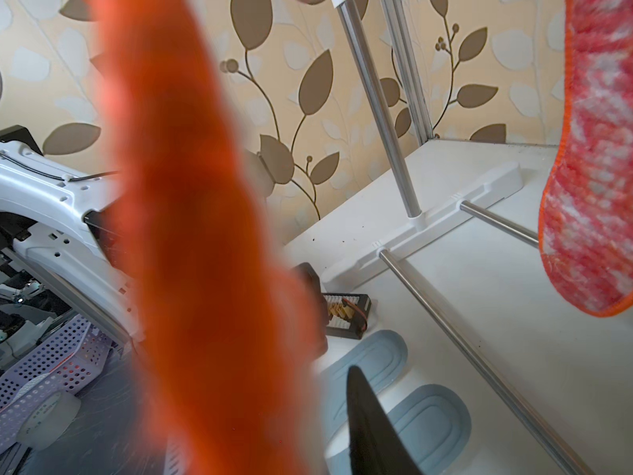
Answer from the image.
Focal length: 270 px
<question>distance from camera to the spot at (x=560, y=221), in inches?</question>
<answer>Roughly 7.2 inches.</answer>
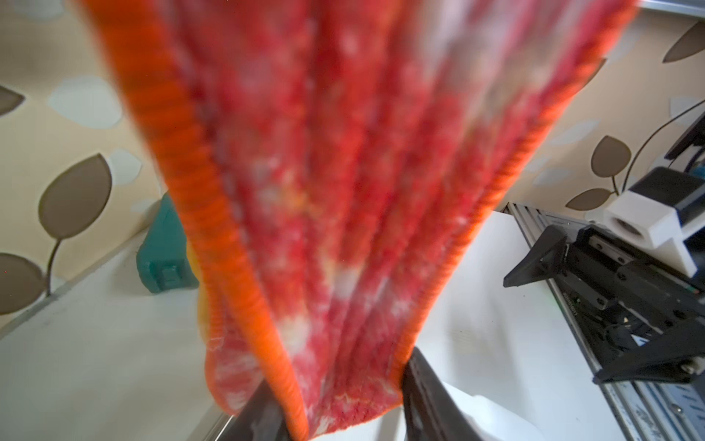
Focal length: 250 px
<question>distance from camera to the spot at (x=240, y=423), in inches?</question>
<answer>Roughly 2.3 inches.</answer>
